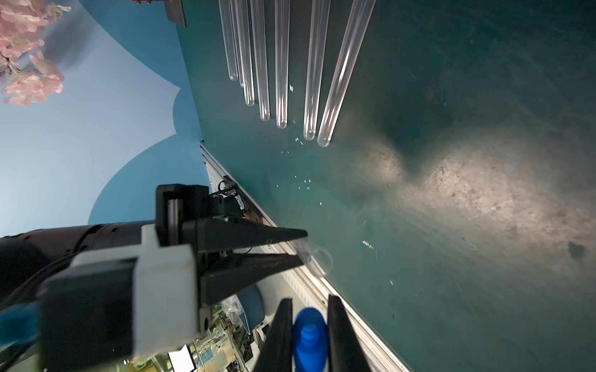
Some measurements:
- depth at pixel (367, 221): 25.3 centimetres
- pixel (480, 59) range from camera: 13.1 centimetres
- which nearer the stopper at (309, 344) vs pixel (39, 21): the stopper at (309, 344)
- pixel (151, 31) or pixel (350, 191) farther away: pixel (151, 31)
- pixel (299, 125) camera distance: 29.6 centimetres
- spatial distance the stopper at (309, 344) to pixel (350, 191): 19.4 centimetres
